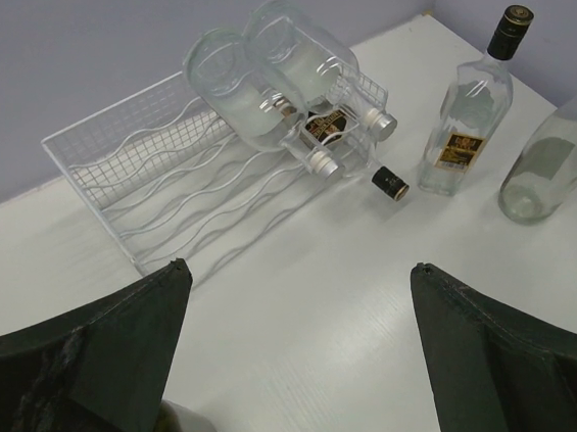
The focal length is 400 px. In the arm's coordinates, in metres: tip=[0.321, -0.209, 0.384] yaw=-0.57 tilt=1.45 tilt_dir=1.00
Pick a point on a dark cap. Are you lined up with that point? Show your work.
Dark cap: at (516, 20)
Going straight down, the gripper lands at: (294, 413)
Gap right in the image ≈ 0.206 m
Gap up in the image ≈ 0.316 m
Image right, in the arm's axes = (cos(yaw), sin(yaw)) = (cos(-0.57), sin(-0.57)) = (0.842, -0.540)
Image up, in the arm's axes = (-sin(yaw), cos(yaw)) = (0.540, 0.842)
Move = gap right * image right + gap up * image up = 0.206 * (0.842, -0.540) + 0.316 * (0.540, 0.842) = (0.344, 0.155) m
New position = tip + move = (0.321, -0.209) + (0.344, 0.155) = (0.665, -0.054) m
Distance to move = sqrt(0.344^2 + 0.155^2) = 0.377 m
Lined up (within 0.02 m)? 0.377 >= 0.02, so no
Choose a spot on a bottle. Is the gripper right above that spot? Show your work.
Bottle: at (477, 100)
Going straight down, the gripper lands at: (294, 413)
Gap right in the image ≈ 0.199 m
Gap up in the image ≈ 0.305 m
Image right, in the arm's axes = (cos(yaw), sin(yaw)) = (cos(-0.57), sin(-0.57)) = (0.842, -0.540)
Image up, in the arm's axes = (-sin(yaw), cos(yaw)) = (0.540, 0.842)
Move = gap right * image right + gap up * image up = 0.199 * (0.842, -0.540) + 0.305 * (0.540, 0.842) = (0.332, 0.149) m
New position = tip + move = (0.321, -0.209) + (0.332, 0.149) = (0.653, -0.060) m
Distance to move = sqrt(0.332^2 + 0.149^2) = 0.364 m
Lined up (within 0.02 m)? 0.364 >= 0.02, so no
